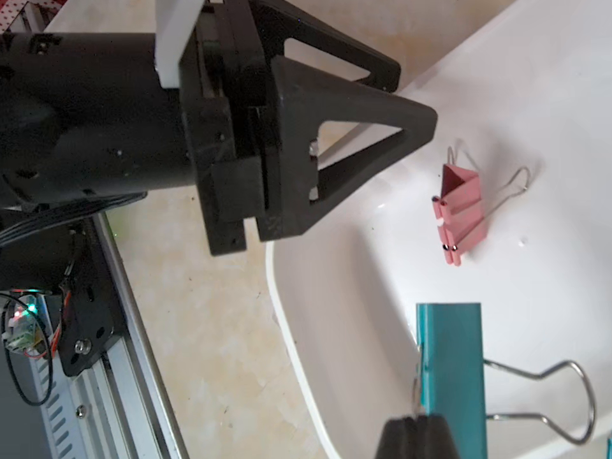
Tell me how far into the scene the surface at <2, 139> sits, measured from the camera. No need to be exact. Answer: The surface at <2, 139> sits about 16 centimeters away.
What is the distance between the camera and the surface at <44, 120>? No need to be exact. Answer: Around 16 centimeters.
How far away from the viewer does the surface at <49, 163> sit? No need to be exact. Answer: Estimated at 17 centimeters.
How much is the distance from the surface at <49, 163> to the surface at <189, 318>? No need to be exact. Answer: It comes to 22 centimeters.
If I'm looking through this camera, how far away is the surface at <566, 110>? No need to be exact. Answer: Around 21 centimeters.
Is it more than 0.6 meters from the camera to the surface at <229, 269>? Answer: no
